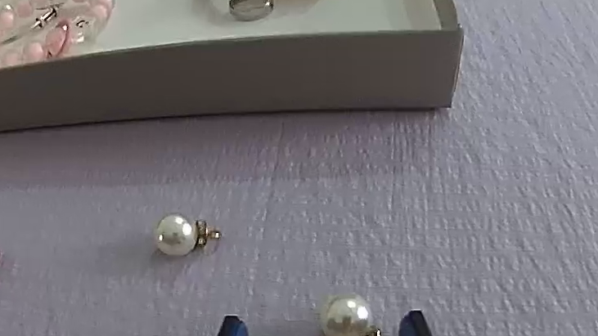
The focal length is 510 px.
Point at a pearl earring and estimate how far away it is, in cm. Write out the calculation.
Position in the image: (346, 314)
Endpoints: (320, 309), (381, 334)
Apparent size = √((381 − 320)² + (334 − 309)²) = 66 px
True size ≈ 1.7 cm
Depth = focal length × true size / apparent size = 510 × 1.7 / 66 = 13.1 cm
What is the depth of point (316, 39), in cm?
15.9
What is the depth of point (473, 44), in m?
0.215
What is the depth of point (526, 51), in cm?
21.1
